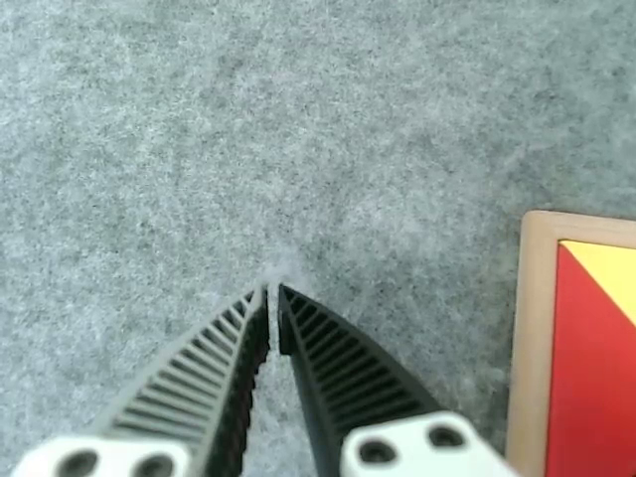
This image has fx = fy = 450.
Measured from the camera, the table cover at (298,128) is 185 millimeters away.
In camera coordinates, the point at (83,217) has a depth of 184 millimeters.
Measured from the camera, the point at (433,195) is 175 millimeters away.
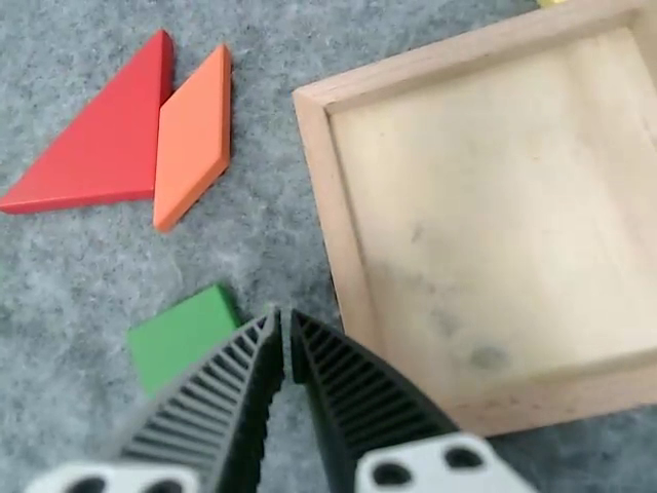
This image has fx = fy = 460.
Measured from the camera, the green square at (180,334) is 146 millimeters away.
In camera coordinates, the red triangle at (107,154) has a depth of 168 millimeters.
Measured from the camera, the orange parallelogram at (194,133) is 162 millimeters away.
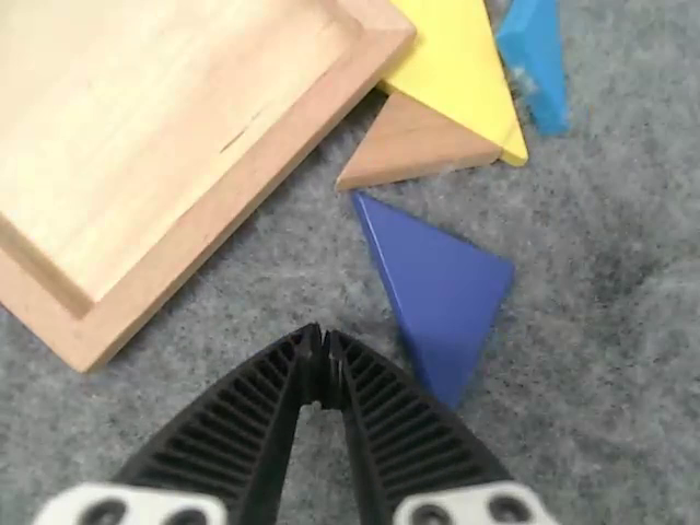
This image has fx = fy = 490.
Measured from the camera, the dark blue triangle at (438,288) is 131 millimeters away.
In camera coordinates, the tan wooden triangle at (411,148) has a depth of 133 millimeters.
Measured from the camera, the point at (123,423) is 128 millimeters away.
